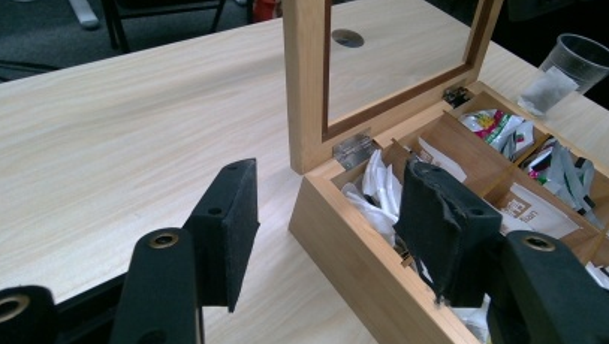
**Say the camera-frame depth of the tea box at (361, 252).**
195 millimetres

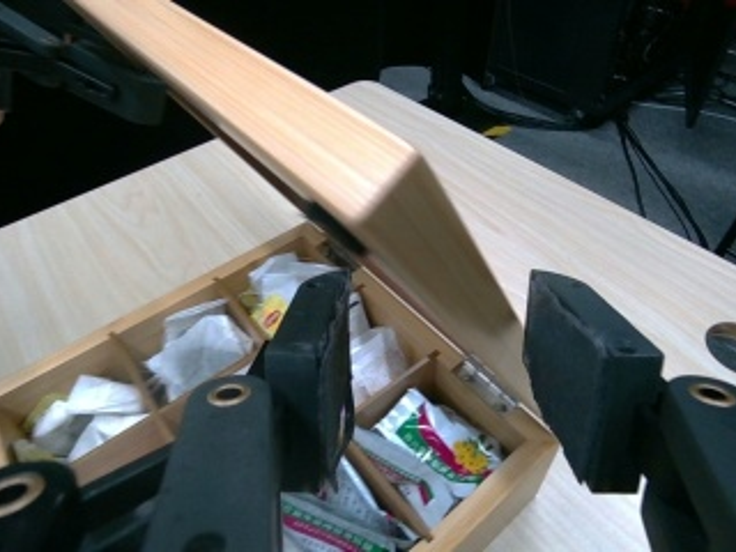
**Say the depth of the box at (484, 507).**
224 millimetres

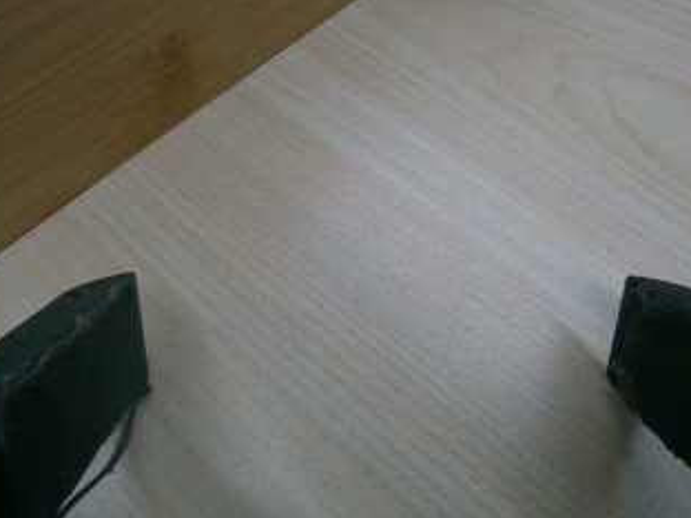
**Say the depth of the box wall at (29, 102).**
91 millimetres

